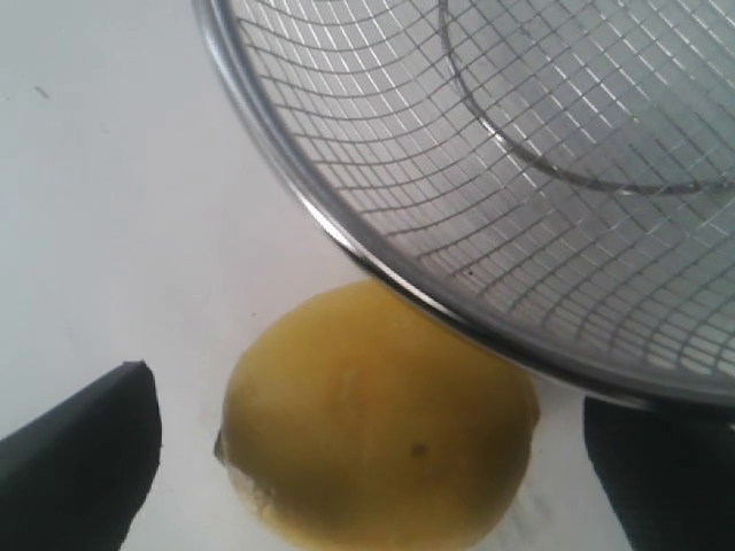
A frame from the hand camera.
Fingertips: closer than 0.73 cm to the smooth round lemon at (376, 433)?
No.
